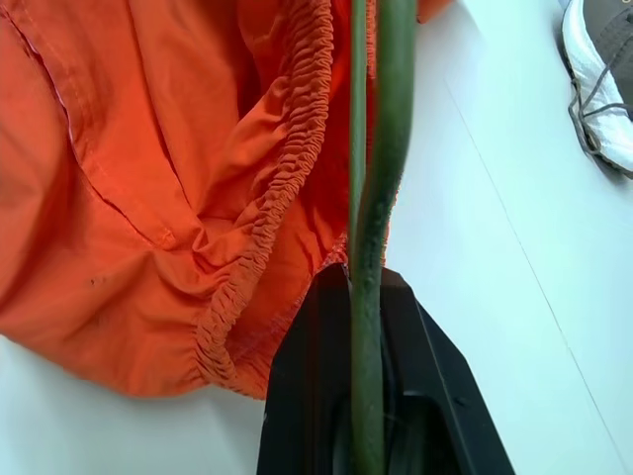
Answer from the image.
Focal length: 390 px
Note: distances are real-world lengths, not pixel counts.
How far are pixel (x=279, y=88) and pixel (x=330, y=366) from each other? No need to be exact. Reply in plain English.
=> Taking depth into account, pixel (x=279, y=88) and pixel (x=330, y=366) are 91 mm apart.
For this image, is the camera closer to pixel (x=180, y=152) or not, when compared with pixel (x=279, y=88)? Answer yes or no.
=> no
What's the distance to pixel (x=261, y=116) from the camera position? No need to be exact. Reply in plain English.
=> From the viewpoint of this photo, pixel (x=261, y=116) is 128 mm away.
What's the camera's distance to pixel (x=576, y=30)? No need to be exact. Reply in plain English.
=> In this image, the depth of pixel (x=576, y=30) is roughly 491 mm.
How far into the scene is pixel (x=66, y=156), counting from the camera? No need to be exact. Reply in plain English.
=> Judging by eye, pixel (x=66, y=156) is 137 mm from the camera.
